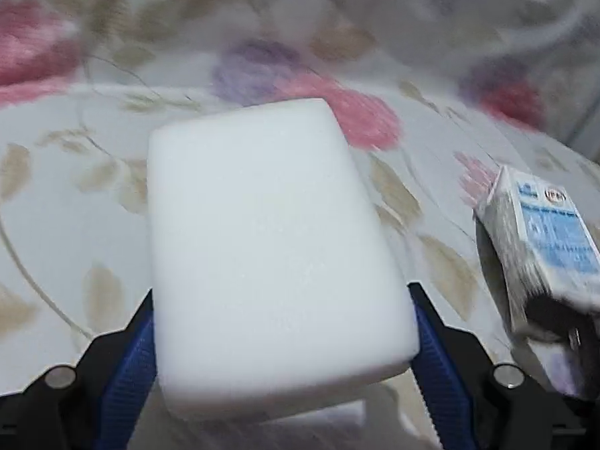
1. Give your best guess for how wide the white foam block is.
0.067 metres
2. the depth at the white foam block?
0.104 metres
